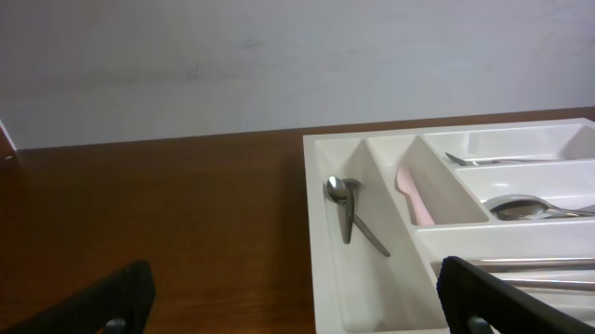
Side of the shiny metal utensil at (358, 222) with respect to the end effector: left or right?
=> Right
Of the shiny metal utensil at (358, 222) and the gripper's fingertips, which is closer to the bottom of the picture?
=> The gripper's fingertips
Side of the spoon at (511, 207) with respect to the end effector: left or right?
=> Right
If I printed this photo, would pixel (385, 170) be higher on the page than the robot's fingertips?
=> Yes
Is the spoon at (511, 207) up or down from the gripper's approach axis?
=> Down
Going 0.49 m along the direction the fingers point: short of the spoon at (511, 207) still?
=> No
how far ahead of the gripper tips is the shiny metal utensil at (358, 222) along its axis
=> 0.222 m
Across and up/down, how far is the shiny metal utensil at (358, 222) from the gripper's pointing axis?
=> 0.071 m right, 0.143 m down
